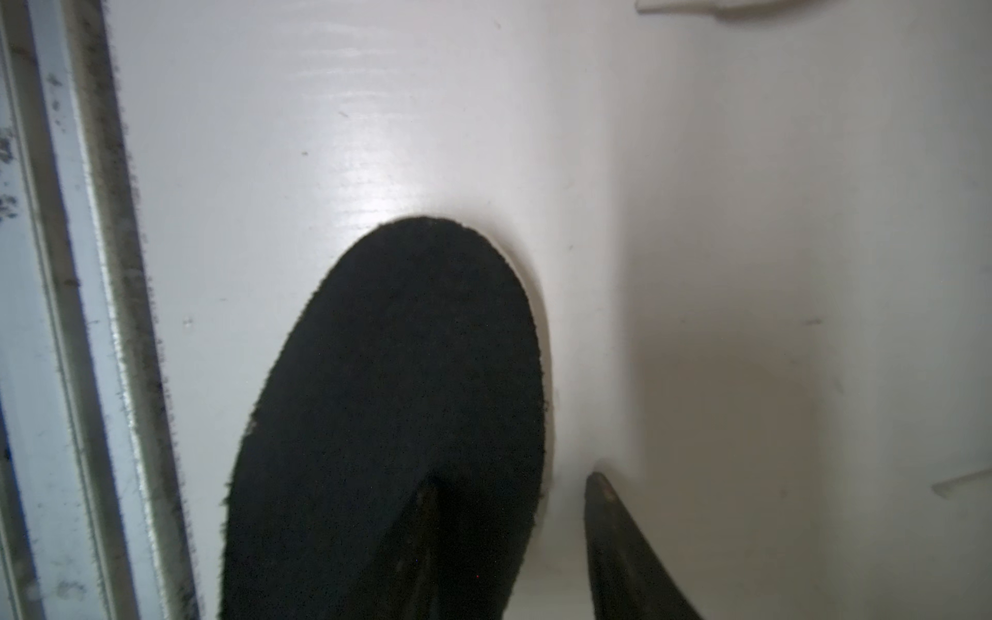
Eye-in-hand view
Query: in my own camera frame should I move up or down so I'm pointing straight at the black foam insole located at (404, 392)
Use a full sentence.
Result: To line up on the black foam insole, the camera view shows the gripper should go up.
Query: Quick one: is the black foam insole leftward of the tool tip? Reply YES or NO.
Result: YES
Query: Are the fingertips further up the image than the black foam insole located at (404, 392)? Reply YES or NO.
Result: NO.
